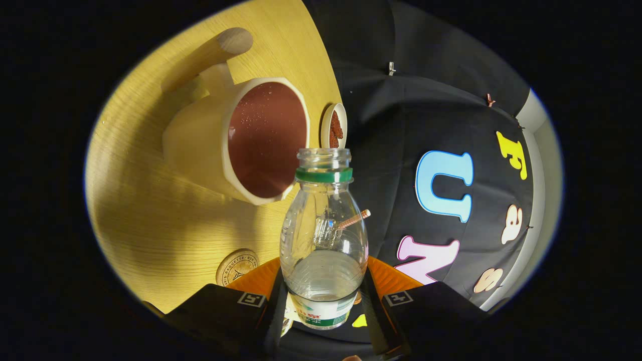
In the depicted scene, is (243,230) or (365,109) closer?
(243,230)

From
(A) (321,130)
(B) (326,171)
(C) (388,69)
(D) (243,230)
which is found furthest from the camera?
(C) (388,69)

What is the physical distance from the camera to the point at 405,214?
1.790 ft

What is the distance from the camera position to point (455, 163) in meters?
0.537

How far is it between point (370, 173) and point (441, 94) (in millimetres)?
754

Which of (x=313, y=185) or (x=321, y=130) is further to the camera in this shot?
(x=321, y=130)

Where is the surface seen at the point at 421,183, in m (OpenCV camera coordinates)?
(0.369, -0.016, 0.559)

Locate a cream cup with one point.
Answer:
[241, 143]

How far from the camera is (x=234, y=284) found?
7.9 cm

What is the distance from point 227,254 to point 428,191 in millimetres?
646

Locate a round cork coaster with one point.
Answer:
(236, 266)

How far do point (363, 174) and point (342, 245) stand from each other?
0.564 meters

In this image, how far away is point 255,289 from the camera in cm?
7.8

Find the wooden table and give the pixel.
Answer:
(150, 220)

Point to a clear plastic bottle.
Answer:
(323, 235)

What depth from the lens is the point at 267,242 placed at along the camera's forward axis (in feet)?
0.690

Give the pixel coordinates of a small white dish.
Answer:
(333, 126)

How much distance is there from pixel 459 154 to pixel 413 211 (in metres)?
0.388

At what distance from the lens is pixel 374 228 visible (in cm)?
55.9

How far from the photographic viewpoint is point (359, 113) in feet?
2.424

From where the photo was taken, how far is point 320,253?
8.7 centimetres

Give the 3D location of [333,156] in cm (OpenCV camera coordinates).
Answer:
(0.4, -1.9, 8.6)
